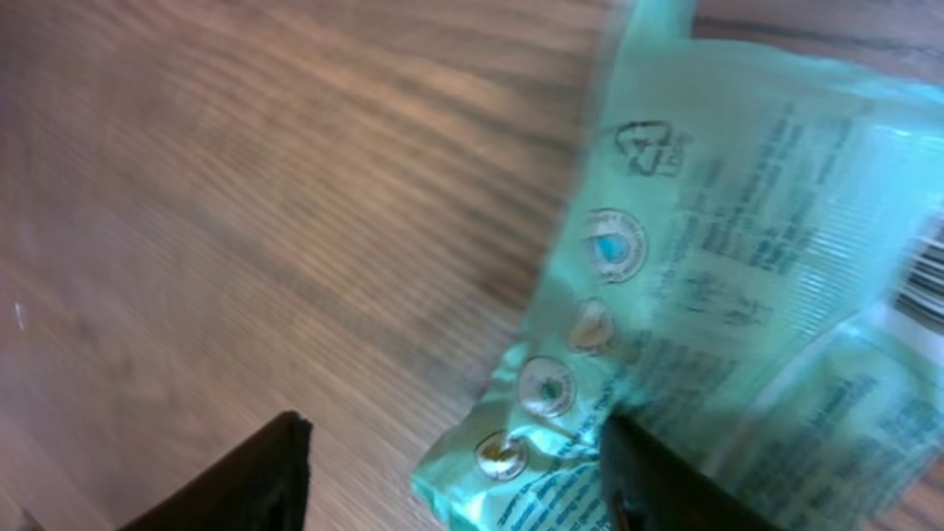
How far apart are the jaw tips and the teal packet at [735, 314]? (in metres) Digits only.
0.054

